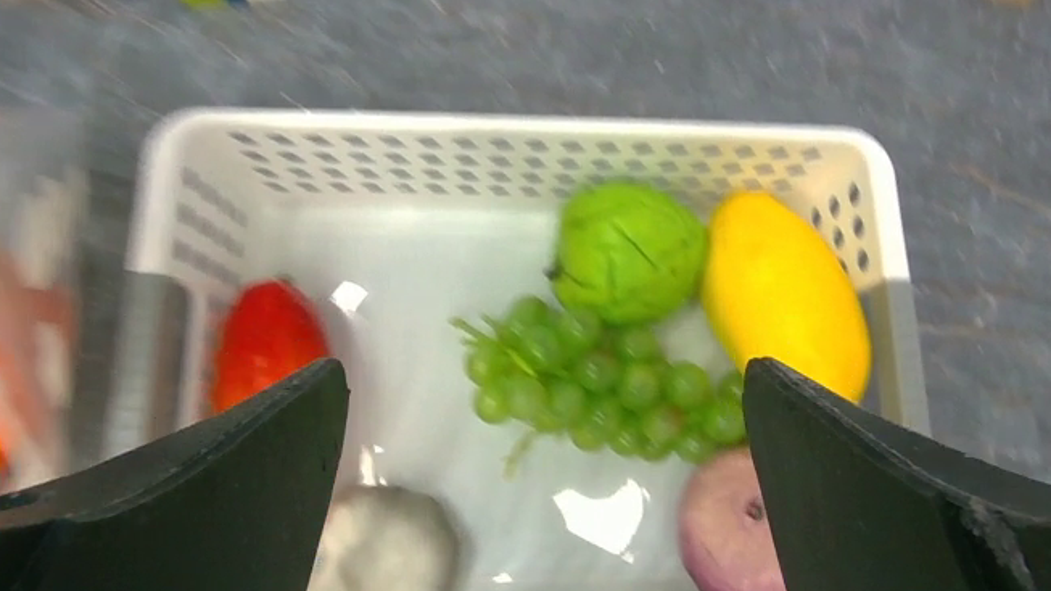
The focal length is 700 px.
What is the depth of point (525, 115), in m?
0.368
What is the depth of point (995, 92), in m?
0.399
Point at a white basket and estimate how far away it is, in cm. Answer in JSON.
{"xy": [396, 208], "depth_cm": 34.6}
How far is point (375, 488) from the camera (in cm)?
30.8
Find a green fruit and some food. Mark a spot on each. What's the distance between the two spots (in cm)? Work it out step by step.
Green fruit: pixel (633, 237), depth ≈ 29.1 cm
Food: pixel (779, 298), depth ≈ 28.4 cm
Gap across the image ≈ 6.4 cm
Depth gap = 29.1 − 28.4 = 0.7 cm
Total distance = √(gap across the image² + depth gap²) = √(6.4² + 0.7²) = 6.4 cm
